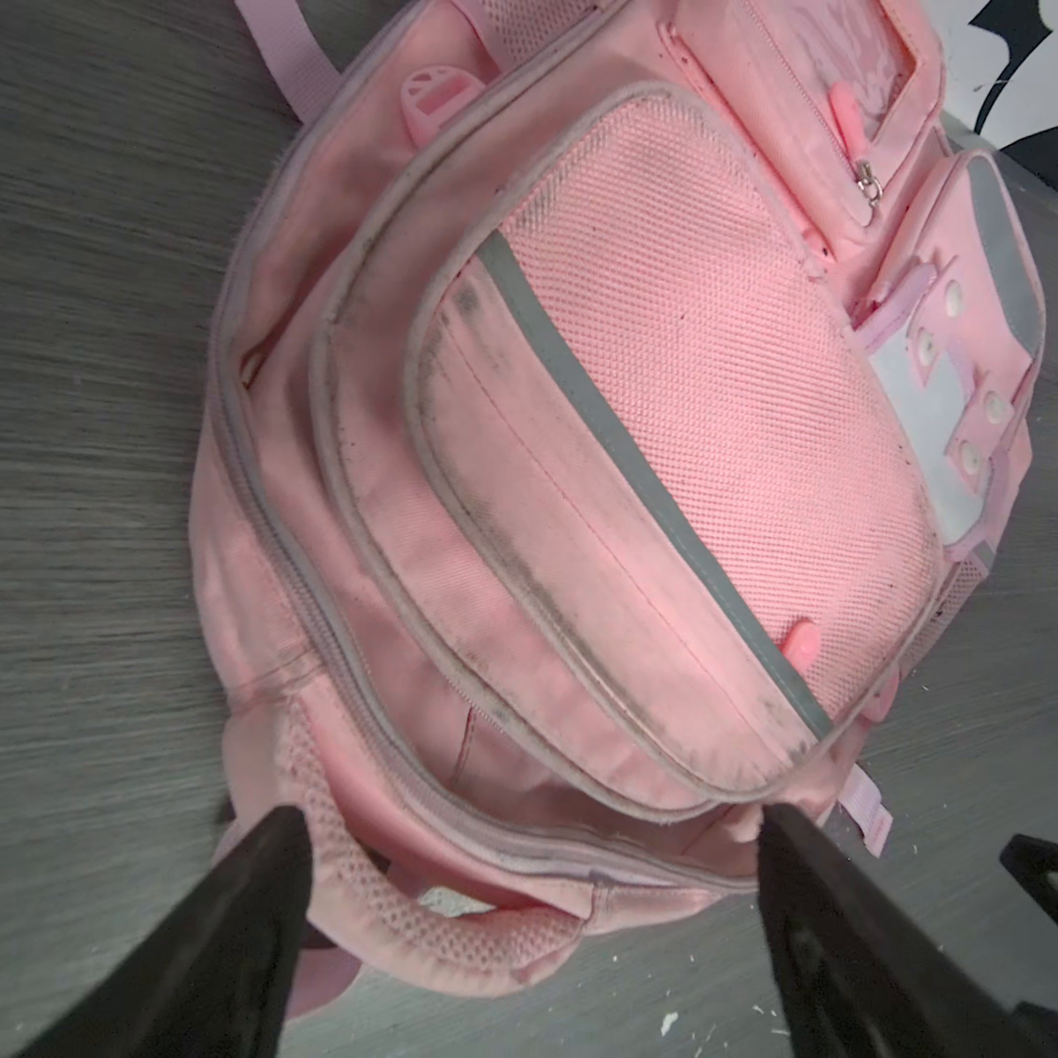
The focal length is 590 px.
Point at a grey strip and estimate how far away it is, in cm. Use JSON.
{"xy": [497, 255], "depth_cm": 16.1}
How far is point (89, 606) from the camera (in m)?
0.18
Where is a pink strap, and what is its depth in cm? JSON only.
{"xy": [291, 53], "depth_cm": 20.9}
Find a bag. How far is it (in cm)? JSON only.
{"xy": [626, 324], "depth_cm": 18.2}
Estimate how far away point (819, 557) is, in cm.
22.6
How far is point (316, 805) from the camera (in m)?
0.16
